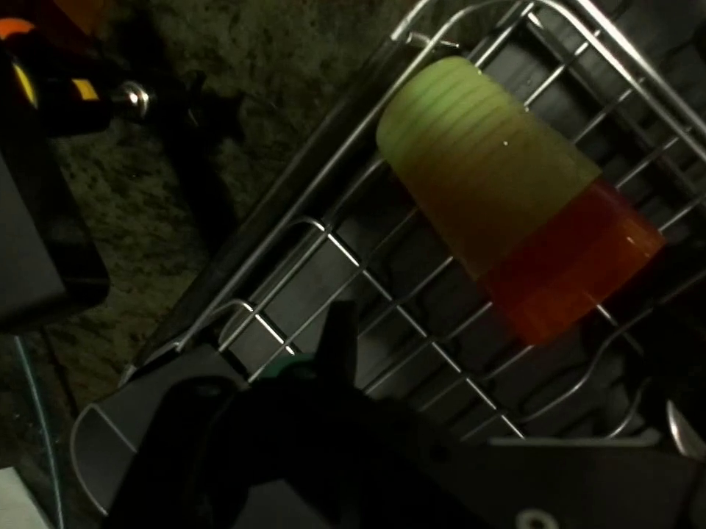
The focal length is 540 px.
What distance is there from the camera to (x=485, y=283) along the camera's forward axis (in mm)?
239

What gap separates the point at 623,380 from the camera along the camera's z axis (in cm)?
29.5

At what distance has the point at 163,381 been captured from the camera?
345mm

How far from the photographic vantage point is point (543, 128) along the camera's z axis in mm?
229

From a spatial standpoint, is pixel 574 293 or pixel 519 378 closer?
pixel 574 293

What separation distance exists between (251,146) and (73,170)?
180 millimetres

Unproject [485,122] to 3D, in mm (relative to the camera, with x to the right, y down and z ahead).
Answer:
(56, -60, 225)

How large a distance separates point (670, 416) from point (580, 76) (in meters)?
0.170

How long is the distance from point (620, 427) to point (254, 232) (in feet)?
0.724

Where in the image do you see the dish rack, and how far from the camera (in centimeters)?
[431,339], 33.5 centimeters

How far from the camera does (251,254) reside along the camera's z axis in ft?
1.049

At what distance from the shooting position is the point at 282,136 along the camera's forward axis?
38.6cm

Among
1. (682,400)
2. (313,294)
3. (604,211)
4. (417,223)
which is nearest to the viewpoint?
(682,400)

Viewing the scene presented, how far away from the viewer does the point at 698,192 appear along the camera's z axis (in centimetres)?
25.2

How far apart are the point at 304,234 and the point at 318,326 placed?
2.56 inches

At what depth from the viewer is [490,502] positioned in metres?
0.071

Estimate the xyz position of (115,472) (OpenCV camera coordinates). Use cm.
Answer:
(-13.5, 12.0, 32.2)

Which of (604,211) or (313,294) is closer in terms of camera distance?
(604,211)
